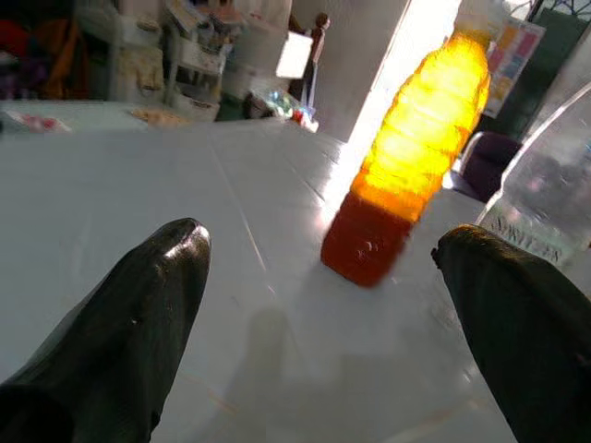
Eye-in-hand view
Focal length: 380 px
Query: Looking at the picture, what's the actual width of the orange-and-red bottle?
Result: 0.053 meters.
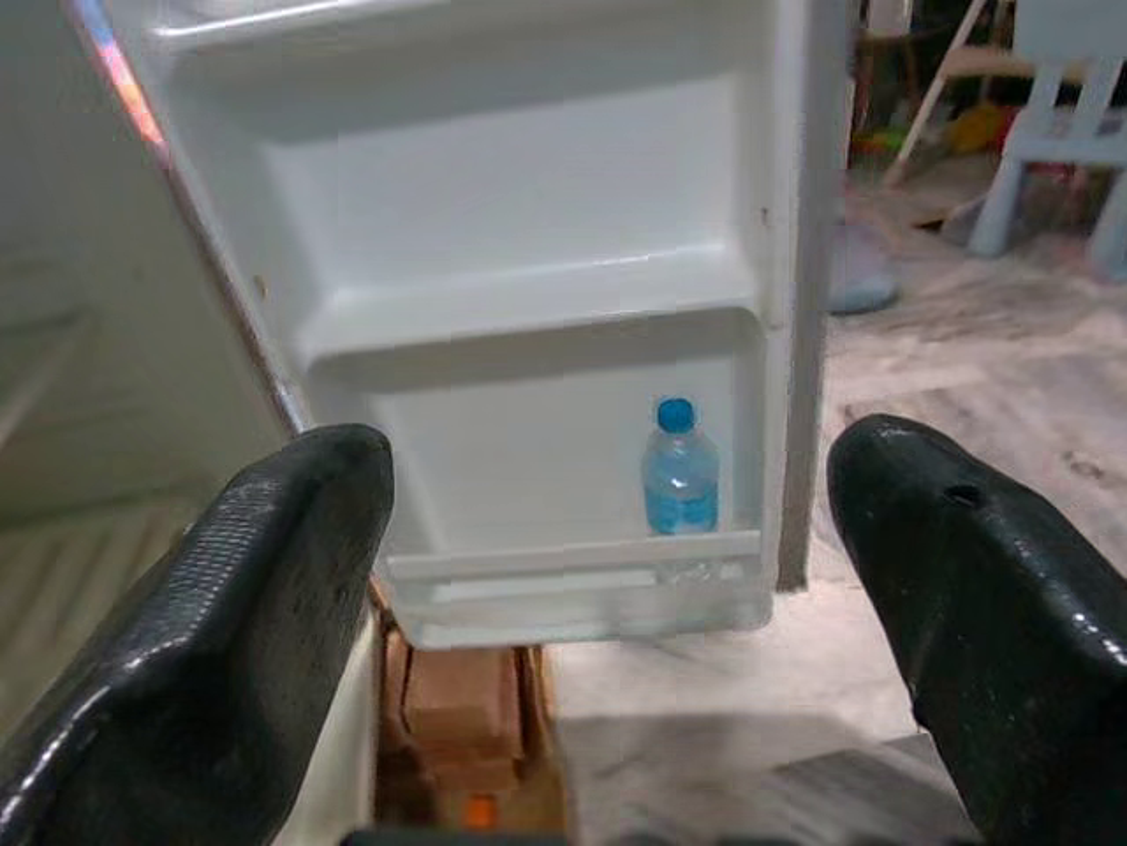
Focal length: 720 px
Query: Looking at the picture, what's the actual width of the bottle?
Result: 0.061 meters.
